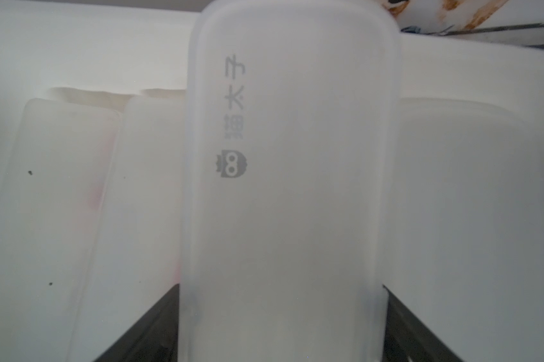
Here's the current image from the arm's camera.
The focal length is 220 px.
**Question:** Where is the small printed logo relative to my fingertips, in my own frame? Answer in a sentence.
**Answer:** The gripper-frame move from the fingertips to the small printed logo is 0.018 m to the left, 0.055 m up and 0.011 m forward.

